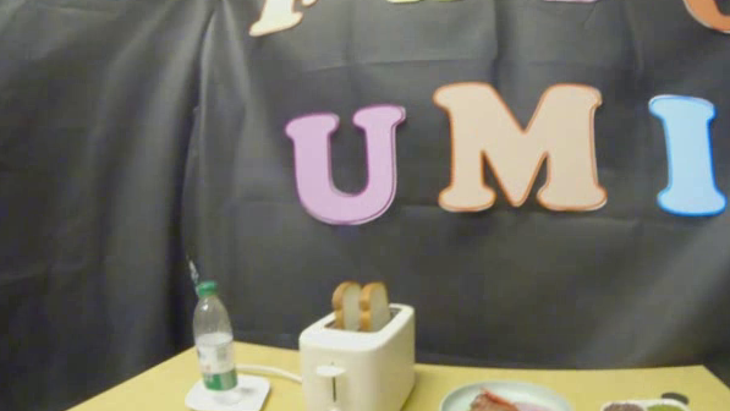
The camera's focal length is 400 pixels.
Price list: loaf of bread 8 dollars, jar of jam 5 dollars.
Operator: Work out how far the surface at column 365, row 388 is from the camera's viewpoint.
Robot: 18.1 inches
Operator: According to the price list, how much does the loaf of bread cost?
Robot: 8 dollars
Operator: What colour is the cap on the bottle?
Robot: Green
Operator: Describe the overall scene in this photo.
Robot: A yellow table stands in front of a dark cloth backdrop decorated with large colourful letters. On the table are a plastic bottle, a toaster holding slices of bread, and dishes with food on them, partly cut off by the edge of the photo.
Operator: quick q: the white square coaster at column 247, row 398 under 60 inches from the cam?
Robot: yes
Operator: Distance of the surface at column 545, row 359 from camera < 20 inches?
Robot: no
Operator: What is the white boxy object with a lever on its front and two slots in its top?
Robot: It is a toaster.
